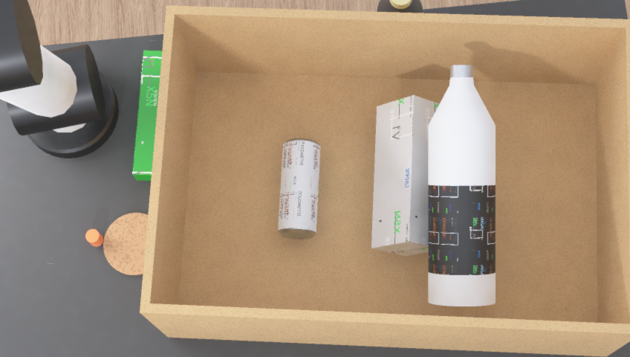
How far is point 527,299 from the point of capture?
5.582 ft

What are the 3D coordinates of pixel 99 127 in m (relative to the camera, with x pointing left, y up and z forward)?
(0.305, 0.072, 1.758)

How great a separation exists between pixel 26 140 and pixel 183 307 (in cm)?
44.6

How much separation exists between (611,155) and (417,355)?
1.227ft

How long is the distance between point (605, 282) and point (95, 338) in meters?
0.699

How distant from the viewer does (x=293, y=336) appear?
64.55 inches

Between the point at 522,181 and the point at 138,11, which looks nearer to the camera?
the point at 522,181

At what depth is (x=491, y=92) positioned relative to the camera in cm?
178.1

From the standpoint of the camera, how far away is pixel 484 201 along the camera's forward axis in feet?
5.224

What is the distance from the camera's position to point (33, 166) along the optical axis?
5.851 ft

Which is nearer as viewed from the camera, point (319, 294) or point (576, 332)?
point (576, 332)

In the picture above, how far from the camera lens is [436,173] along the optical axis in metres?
1.602

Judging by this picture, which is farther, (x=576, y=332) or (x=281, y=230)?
(x=281, y=230)

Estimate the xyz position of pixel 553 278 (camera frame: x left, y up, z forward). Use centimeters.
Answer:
(-32.8, -13.8, 170.7)

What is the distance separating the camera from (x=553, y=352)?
5.476 feet

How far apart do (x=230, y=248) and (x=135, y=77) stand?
0.294m

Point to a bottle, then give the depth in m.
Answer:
(461, 197), 1.585 m

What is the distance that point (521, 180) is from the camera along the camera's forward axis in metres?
1.745

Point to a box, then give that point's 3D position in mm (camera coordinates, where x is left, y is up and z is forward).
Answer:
[402,176], at (-118, 2, 1666)
